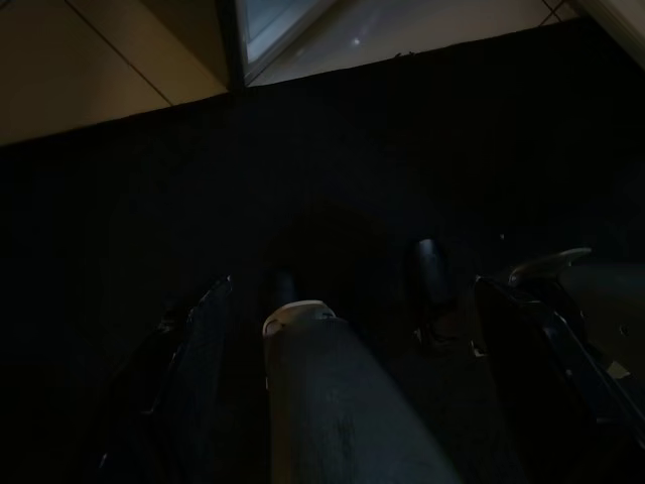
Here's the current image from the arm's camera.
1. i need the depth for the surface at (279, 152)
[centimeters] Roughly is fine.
64 centimeters
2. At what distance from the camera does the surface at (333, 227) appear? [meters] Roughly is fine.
0.65 meters
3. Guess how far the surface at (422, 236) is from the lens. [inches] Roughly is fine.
26 inches
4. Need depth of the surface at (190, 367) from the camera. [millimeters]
79 millimeters
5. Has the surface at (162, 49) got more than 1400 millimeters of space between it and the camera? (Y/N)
N
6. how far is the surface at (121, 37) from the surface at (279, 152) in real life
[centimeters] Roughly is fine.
30 centimeters
